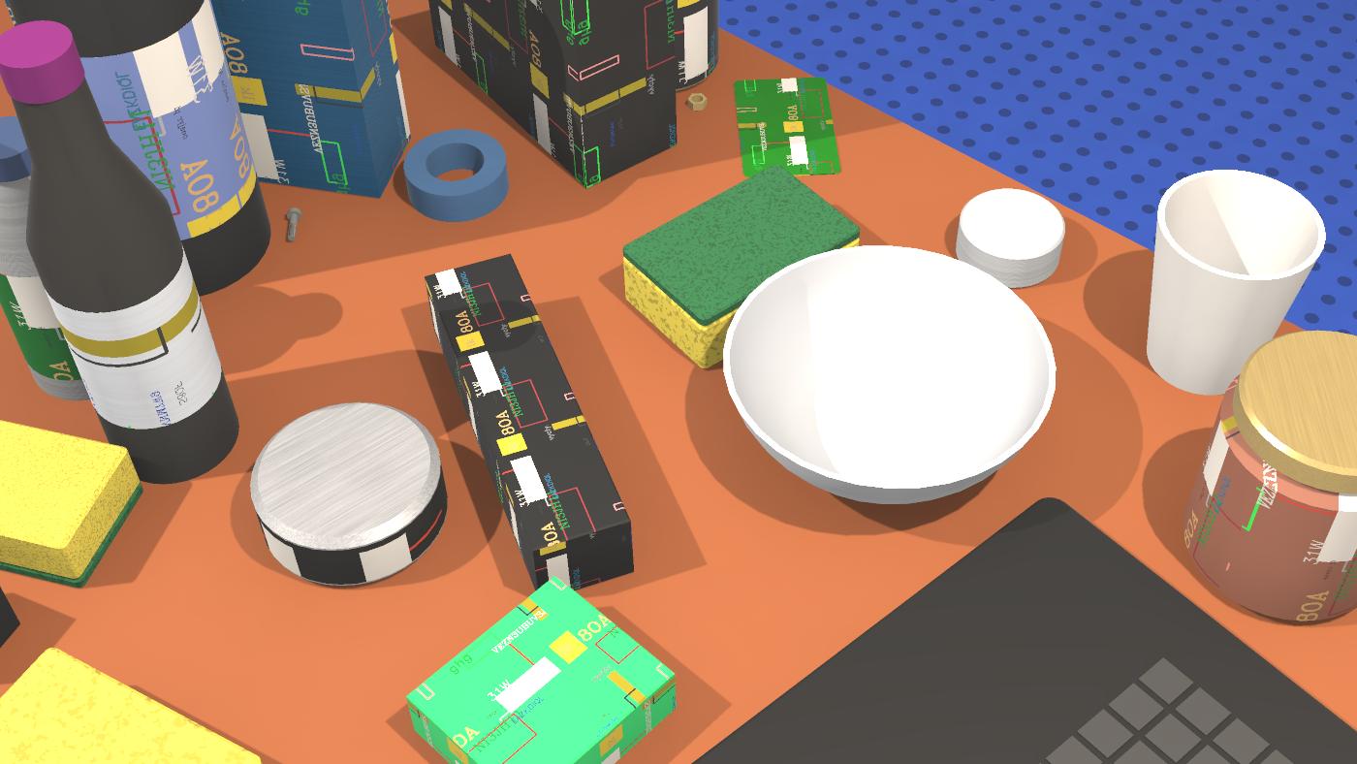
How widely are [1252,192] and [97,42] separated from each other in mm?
538

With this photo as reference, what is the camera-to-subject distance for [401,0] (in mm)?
1055

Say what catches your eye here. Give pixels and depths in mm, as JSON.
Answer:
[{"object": "box", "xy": [529, 427], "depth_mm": 766}, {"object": "card", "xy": [786, 126], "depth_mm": 964}]

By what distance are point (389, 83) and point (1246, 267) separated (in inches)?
17.94

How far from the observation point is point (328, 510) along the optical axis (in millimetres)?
741

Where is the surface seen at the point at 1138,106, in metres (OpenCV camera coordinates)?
(0.541, -0.324, 1.989)

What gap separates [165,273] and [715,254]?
0.877ft

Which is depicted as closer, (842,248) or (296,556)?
(296,556)

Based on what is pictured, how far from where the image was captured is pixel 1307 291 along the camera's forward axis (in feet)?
5.836

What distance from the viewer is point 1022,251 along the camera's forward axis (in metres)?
0.860

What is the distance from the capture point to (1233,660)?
70.8 cm

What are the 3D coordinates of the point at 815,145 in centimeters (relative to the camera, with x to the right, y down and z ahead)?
(7.7, -13.3, 95.2)

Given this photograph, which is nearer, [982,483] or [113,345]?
[113,345]

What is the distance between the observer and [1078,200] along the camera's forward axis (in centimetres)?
188.1

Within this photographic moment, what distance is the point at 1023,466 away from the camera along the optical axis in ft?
2.608

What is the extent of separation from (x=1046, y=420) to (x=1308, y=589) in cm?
15.2

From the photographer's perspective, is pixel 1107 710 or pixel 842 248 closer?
pixel 1107 710

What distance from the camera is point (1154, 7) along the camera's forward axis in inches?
83.43
